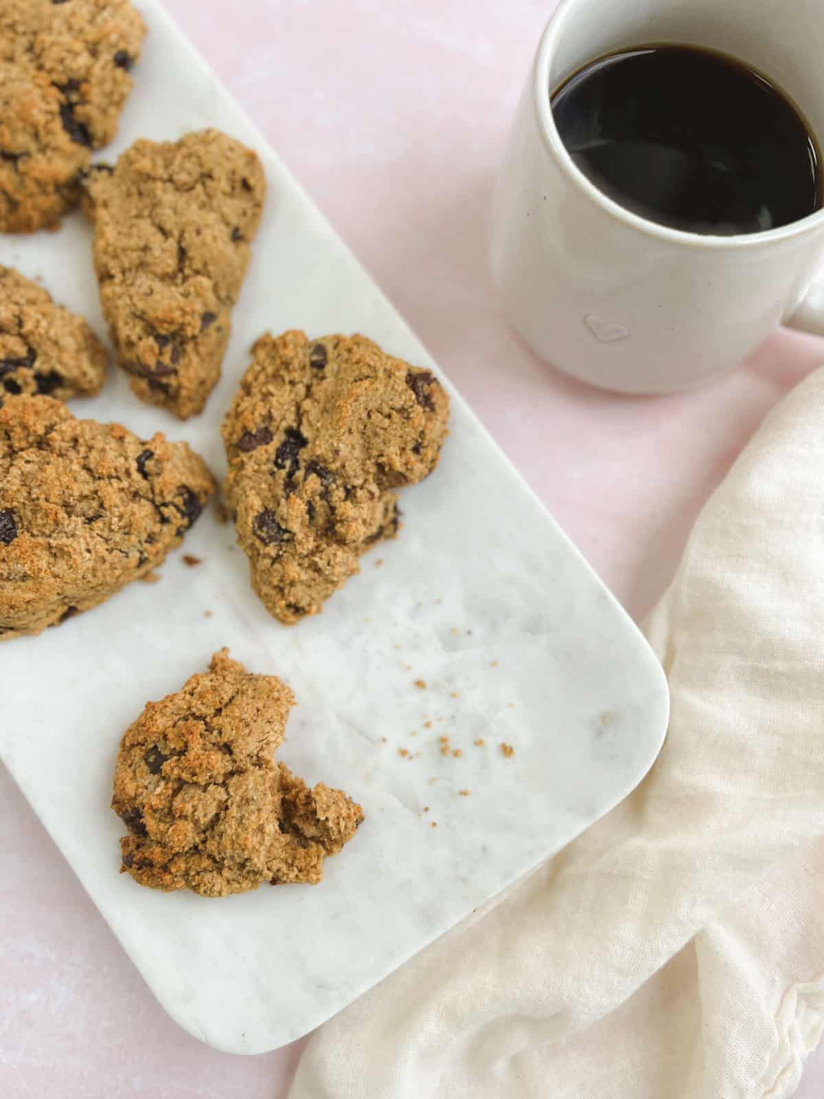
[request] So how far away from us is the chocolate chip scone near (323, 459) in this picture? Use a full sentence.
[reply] From the viewpoint of this photo, the chocolate chip scone near (323, 459) is 44.7 cm away.
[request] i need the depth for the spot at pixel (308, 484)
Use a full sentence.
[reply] As far as I can tell, the spot at pixel (308, 484) is 44.7 cm from the camera.
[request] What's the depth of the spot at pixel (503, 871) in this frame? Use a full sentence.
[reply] The depth of the spot at pixel (503, 871) is 45.3 cm.
